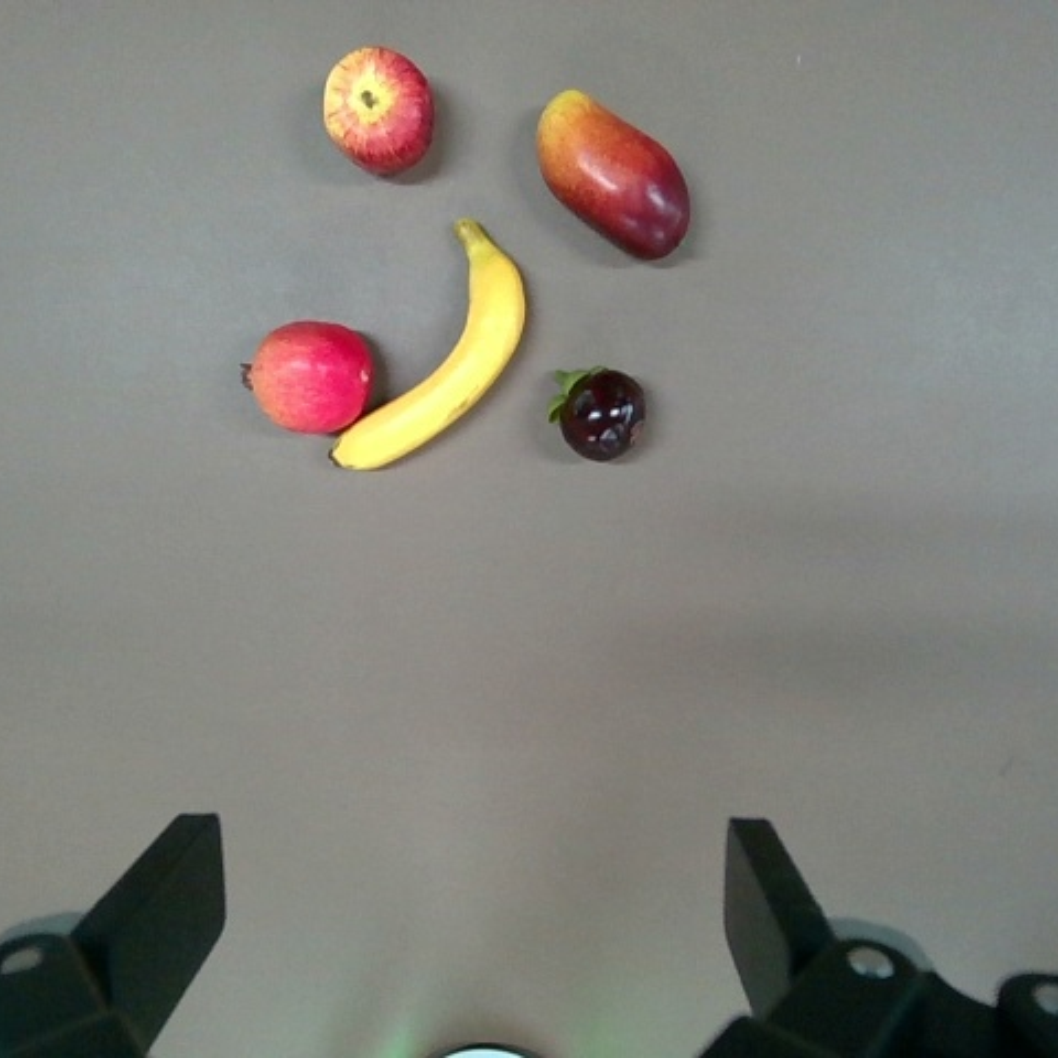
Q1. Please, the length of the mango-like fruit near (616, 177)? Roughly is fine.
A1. approx. 5in

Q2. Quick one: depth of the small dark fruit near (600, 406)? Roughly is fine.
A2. approx. 22in

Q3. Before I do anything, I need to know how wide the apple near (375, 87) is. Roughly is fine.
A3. approx. 3in

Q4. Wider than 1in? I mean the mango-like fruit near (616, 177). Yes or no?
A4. yes

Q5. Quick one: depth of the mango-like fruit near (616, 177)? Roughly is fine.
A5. approx. 21in

